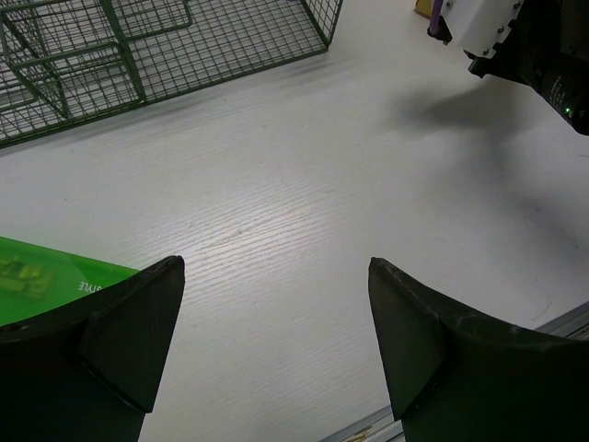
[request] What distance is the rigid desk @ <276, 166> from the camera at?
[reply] Roughly 381 mm.
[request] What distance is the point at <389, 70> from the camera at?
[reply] Roughly 433 mm.
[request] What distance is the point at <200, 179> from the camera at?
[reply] Roughly 368 mm.
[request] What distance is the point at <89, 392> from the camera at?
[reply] Roughly 81 mm.
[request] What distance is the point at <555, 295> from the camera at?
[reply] Roughly 369 mm.
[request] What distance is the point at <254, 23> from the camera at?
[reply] Roughly 432 mm.
